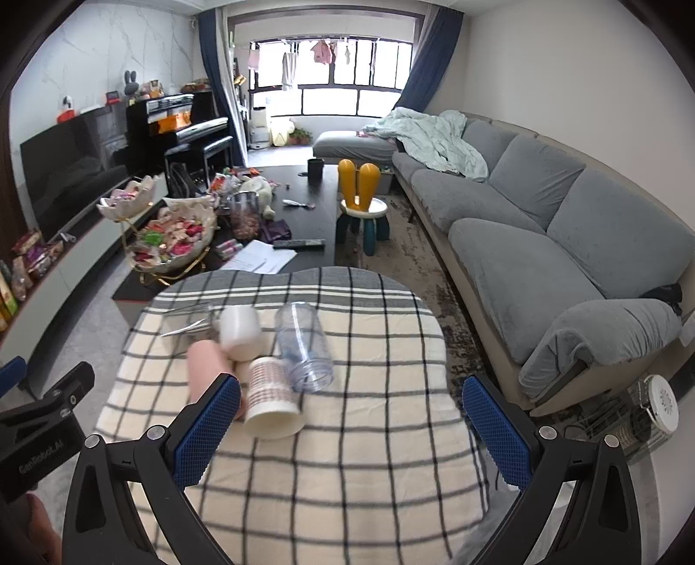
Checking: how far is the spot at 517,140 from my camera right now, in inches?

Looks like 53.6 inches.

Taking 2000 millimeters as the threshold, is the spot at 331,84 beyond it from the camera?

Yes.

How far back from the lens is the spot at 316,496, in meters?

Somewhere near 0.254 meters.

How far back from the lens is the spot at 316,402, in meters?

Approximately 0.352 meters.

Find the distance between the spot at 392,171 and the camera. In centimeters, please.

The spot at 392,171 sits about 217.6 centimeters away.

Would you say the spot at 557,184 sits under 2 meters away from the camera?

Yes.

